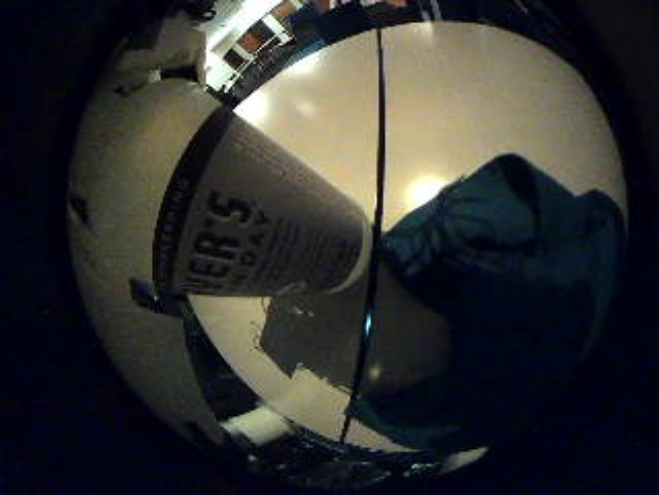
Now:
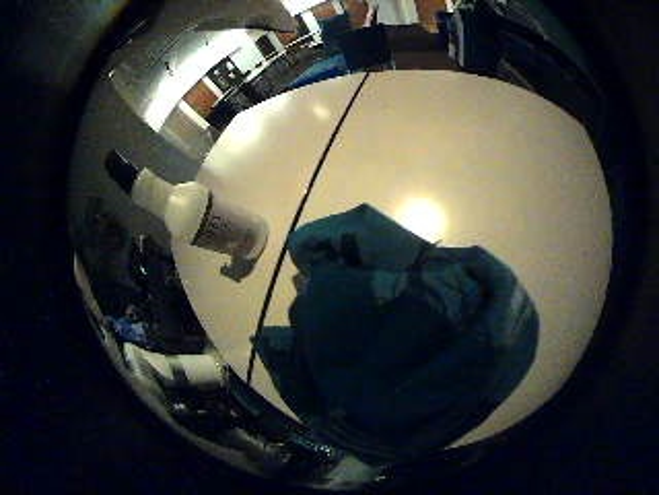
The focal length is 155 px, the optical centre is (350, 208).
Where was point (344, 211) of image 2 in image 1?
[470, 174]
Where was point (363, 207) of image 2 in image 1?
[506, 160]
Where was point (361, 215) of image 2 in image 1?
[507, 173]
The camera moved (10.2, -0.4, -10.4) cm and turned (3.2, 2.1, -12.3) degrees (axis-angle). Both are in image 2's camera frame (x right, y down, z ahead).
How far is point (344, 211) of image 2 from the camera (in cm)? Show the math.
Match in image 1: (470, 174)
Lens distortion: too large to triangulate
Depth: about 21.1 cm
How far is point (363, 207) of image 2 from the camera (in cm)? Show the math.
Match in image 1: (506, 160)
Lens distortion: too large to triangulate
Depth: about 18.9 cm
